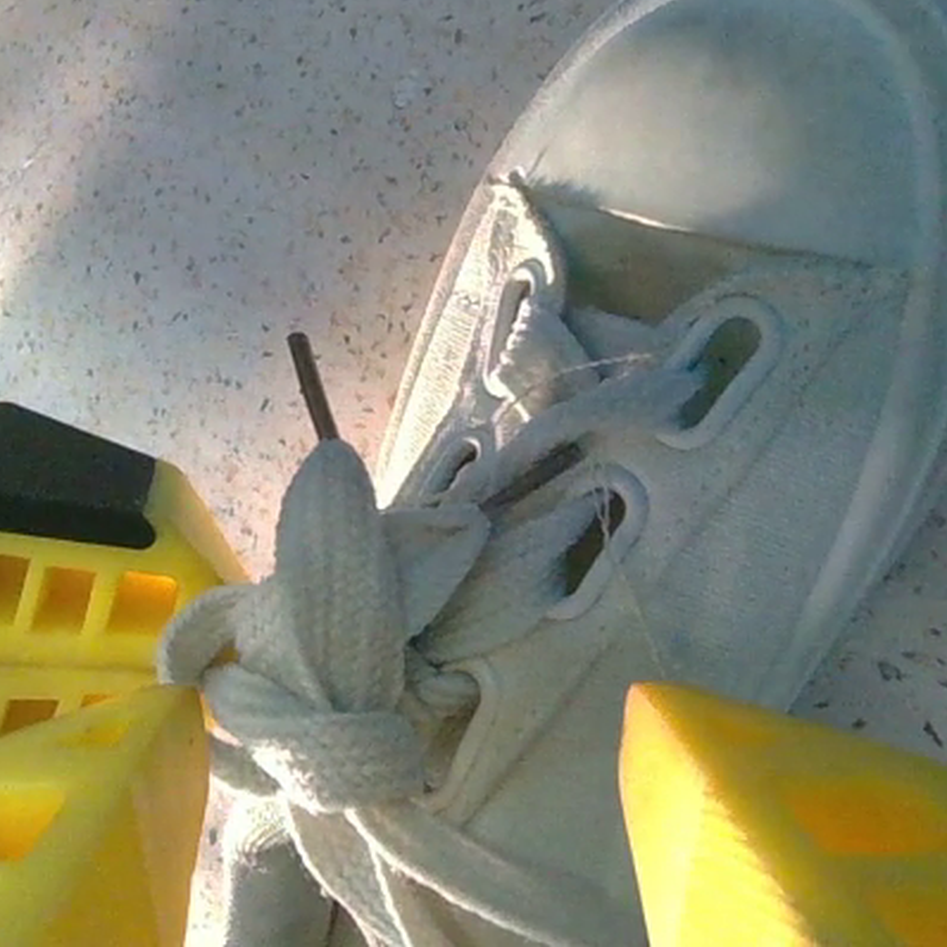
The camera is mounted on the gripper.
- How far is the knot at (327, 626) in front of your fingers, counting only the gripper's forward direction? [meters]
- Approx. 0.027 meters
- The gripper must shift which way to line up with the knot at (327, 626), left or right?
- Left
